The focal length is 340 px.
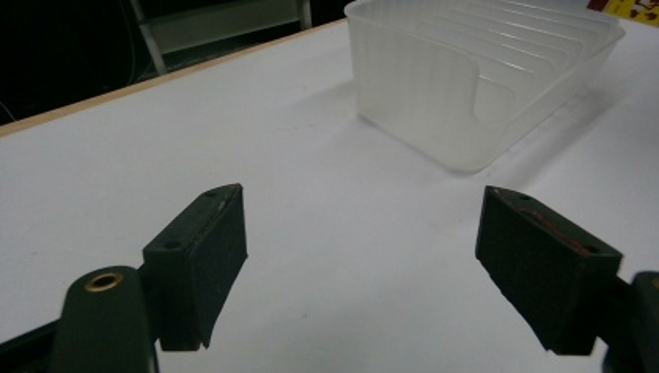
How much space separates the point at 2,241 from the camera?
23.2cm

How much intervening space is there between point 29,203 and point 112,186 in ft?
0.197

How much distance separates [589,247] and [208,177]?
0.817 feet

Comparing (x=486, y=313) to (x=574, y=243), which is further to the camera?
(x=486, y=313)

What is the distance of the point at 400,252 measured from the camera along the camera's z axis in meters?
0.210

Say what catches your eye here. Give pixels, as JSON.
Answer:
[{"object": "tray", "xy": [485, 85]}]

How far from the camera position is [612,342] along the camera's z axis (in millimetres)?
65

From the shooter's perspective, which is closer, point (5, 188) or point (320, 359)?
point (320, 359)

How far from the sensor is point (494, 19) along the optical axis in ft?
1.163

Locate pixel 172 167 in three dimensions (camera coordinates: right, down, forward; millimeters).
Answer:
(-129, -15, 279)

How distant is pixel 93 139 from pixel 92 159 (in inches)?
1.29

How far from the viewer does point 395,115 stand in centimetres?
26.9

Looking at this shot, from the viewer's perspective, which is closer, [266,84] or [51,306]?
[51,306]

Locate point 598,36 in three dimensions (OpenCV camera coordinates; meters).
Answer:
(0.236, -0.131, 0.298)

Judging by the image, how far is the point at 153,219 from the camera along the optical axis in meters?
0.240

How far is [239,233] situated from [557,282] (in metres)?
0.077

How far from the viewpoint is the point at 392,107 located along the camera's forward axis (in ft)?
0.878

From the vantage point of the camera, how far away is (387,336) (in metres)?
0.174
